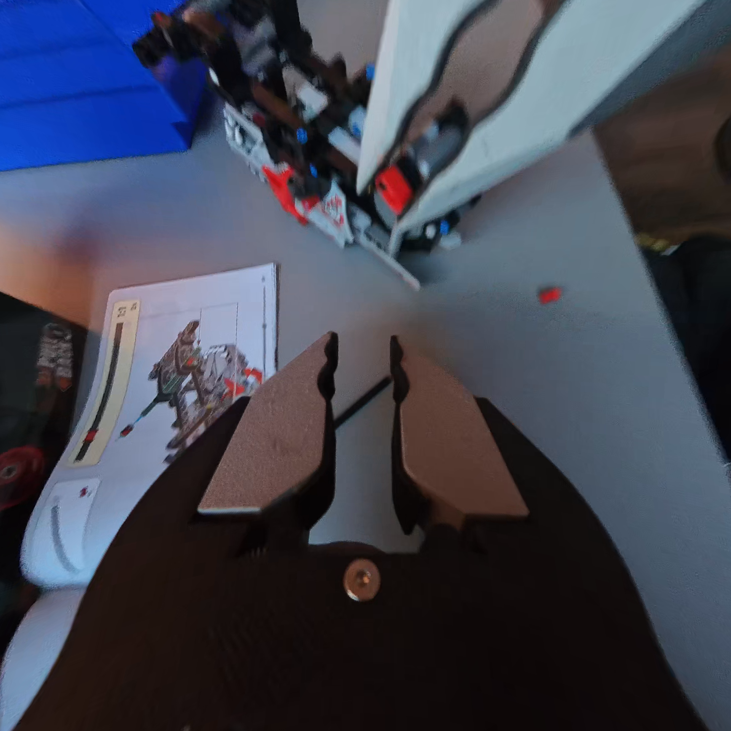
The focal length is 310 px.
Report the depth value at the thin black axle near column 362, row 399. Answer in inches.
7.2 inches
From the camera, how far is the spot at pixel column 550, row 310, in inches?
7.3 inches
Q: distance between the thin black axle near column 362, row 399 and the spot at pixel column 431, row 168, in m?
0.119 metres
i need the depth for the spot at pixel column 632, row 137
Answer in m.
1.033 metres
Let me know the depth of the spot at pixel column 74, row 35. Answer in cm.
18.4 centimetres
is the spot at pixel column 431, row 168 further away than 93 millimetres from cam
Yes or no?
yes
